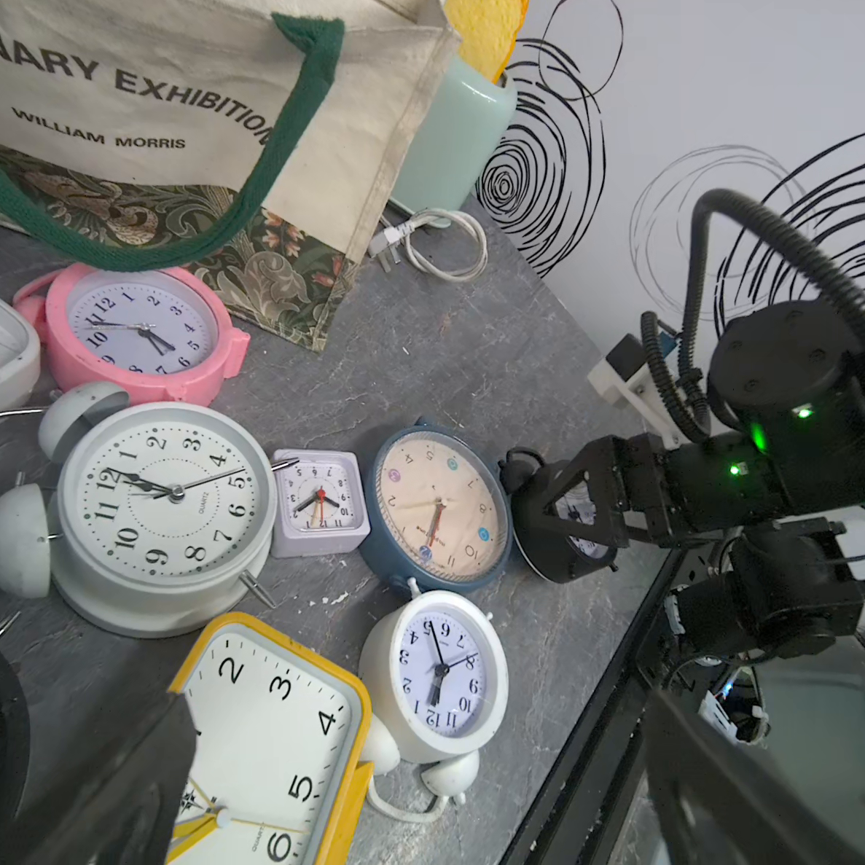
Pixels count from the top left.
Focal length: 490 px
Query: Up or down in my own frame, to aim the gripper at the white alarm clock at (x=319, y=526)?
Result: down
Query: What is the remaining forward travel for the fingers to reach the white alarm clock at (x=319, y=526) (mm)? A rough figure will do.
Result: 193
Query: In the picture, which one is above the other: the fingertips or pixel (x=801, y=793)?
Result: the fingertips
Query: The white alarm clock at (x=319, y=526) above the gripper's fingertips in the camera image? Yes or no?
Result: yes
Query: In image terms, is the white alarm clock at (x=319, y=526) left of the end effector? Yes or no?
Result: yes
